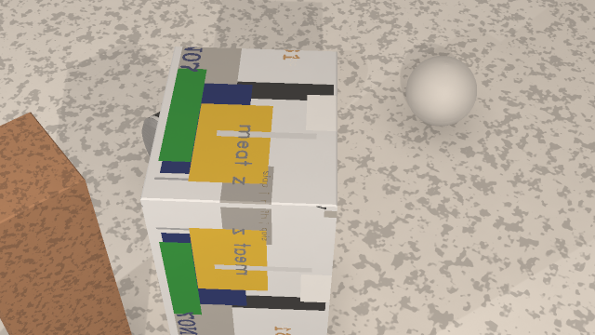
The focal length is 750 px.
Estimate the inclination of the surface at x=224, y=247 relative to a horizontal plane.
90 deg

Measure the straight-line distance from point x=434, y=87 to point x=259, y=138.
31.9 cm

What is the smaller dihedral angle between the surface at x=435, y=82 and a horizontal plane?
38 deg

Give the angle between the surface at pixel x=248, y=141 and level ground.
0 deg

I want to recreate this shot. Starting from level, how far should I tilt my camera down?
48 deg

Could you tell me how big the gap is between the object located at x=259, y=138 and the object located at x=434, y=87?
17.6 cm

